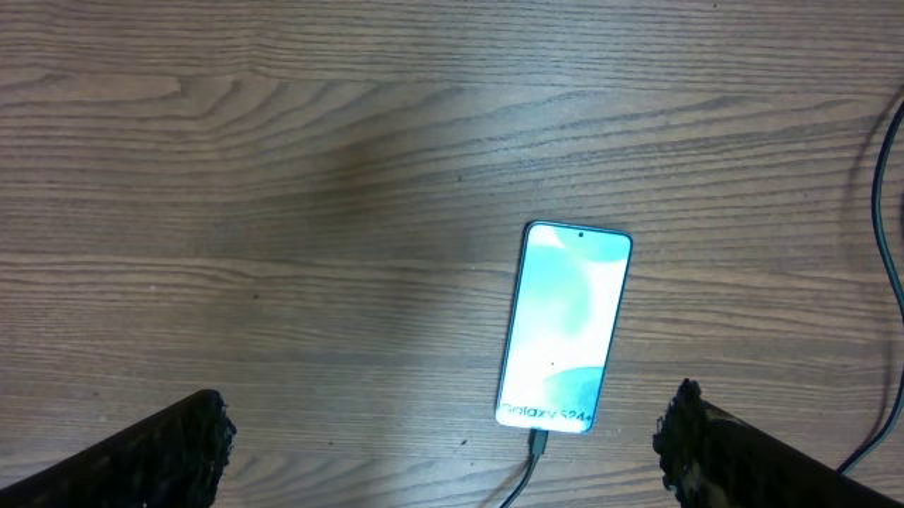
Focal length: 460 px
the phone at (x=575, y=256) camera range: 31.9 cm
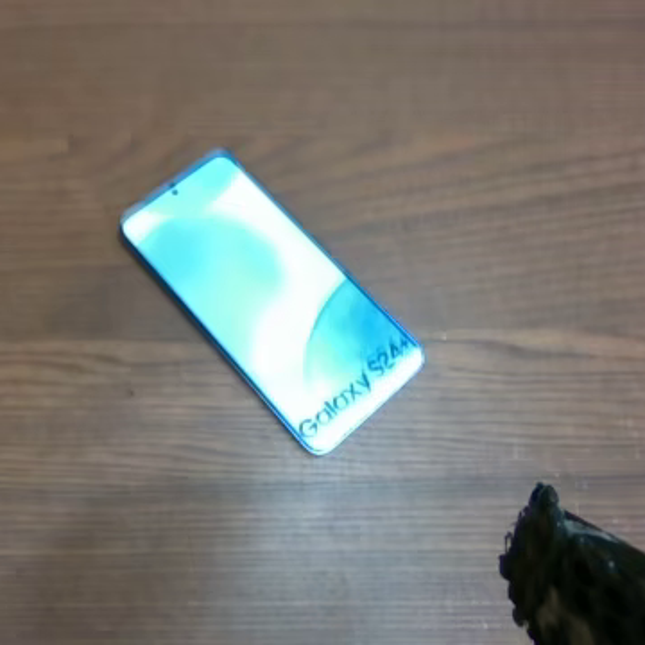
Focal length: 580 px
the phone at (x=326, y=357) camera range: 27.9 cm
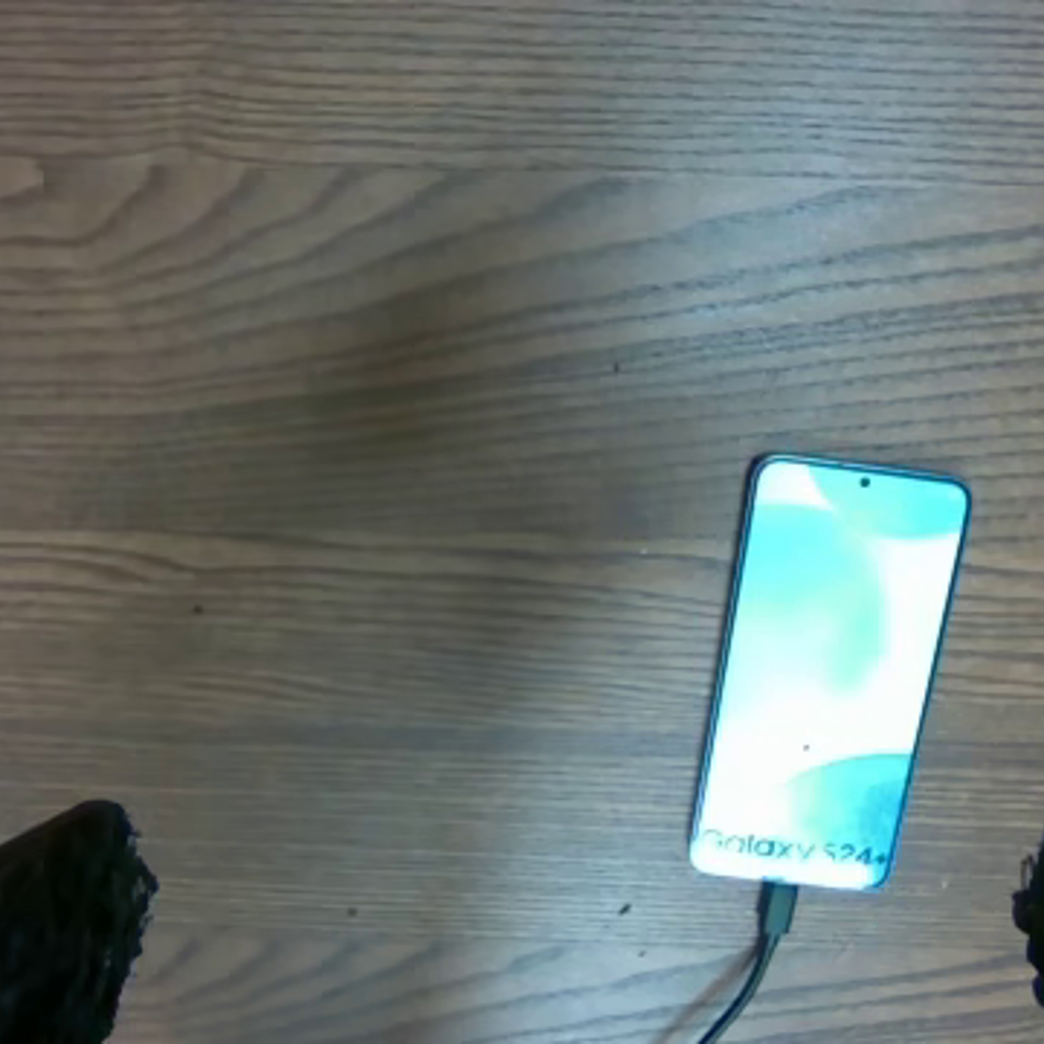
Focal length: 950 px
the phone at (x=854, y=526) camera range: 31.9 cm
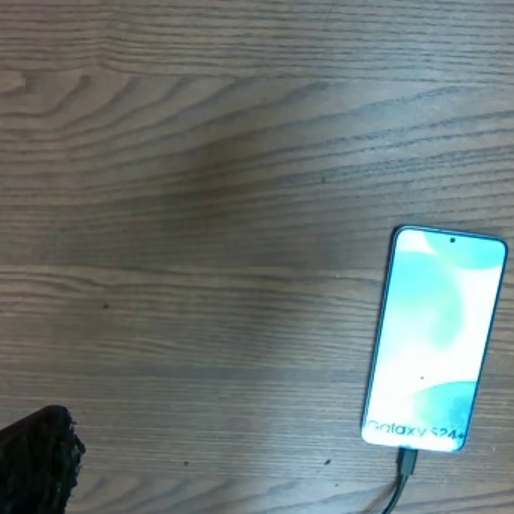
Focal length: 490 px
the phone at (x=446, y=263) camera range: 31.9 cm
